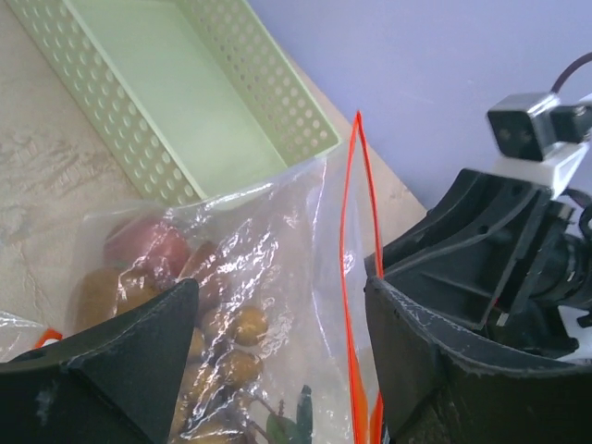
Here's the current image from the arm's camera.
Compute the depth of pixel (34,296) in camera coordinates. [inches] about 9.3 in
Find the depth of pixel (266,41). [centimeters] about 40.4 cm
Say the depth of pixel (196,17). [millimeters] about 440 mm
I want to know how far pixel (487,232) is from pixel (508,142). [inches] about 2.9 in
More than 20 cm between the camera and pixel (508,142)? yes
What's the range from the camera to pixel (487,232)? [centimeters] about 21.7 cm
